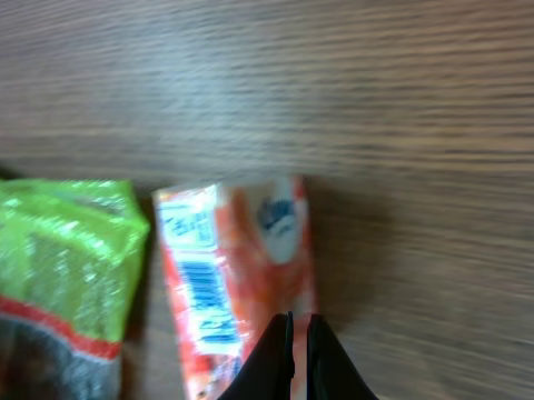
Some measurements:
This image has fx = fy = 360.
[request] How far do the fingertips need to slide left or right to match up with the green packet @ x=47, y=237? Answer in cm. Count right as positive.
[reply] -12.3
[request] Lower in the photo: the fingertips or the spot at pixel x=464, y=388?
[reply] the spot at pixel x=464, y=388
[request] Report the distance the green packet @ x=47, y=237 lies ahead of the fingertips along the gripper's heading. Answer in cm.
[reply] 7.8
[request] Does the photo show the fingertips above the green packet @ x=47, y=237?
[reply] no
